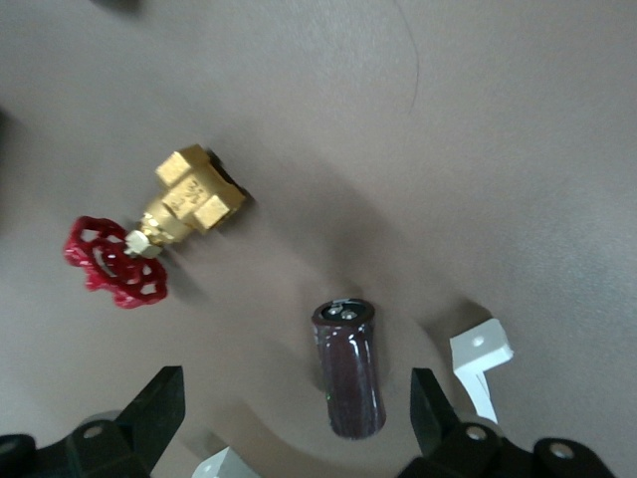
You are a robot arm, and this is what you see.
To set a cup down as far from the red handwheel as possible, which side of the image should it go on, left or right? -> right
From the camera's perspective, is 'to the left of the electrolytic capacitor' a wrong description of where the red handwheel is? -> no
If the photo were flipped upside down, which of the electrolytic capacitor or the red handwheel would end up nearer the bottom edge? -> the red handwheel
